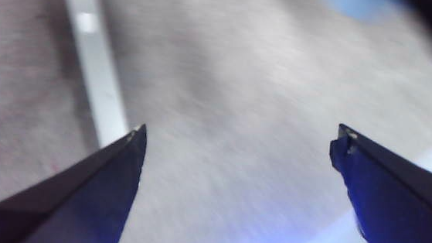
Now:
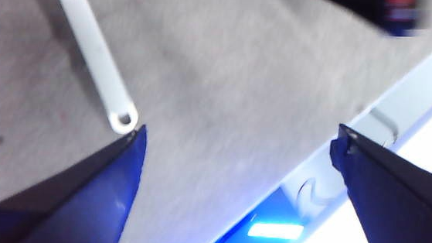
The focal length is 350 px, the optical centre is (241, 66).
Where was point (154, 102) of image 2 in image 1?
[159, 161]
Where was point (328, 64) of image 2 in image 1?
hidden
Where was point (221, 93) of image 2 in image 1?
[235, 157]
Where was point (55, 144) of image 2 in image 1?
hidden
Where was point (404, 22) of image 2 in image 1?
moved
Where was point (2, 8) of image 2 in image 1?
[10, 35]
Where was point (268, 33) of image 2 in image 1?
[294, 93]
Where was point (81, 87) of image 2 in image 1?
[82, 135]
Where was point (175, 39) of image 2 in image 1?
[193, 89]
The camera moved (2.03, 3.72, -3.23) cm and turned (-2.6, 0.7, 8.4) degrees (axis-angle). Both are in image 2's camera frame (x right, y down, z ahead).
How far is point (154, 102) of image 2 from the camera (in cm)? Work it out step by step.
Match in image 1: (159, 161)
Lens distortion: small
Corrected for the turn = (159, 161) rotated by (2.6, -0.7, -8.4) degrees = (169, 156)
Parallax in y = 156 - 102 = 54 px
Pixels from centre = 156 - 66 = 90 px
Depth = (focal length * move down - pixels from centre * move ahead) / parallax = (350 * 3.72 - 90 * (-3.23)) / 54 = (1302 - (-290.7)) / 54 = 1592.7 / 54 = 29.5 cm
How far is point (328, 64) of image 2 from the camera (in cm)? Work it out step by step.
Match in image 1: hidden, so can't triangulate
Depth by eye ~ 37.8 cm
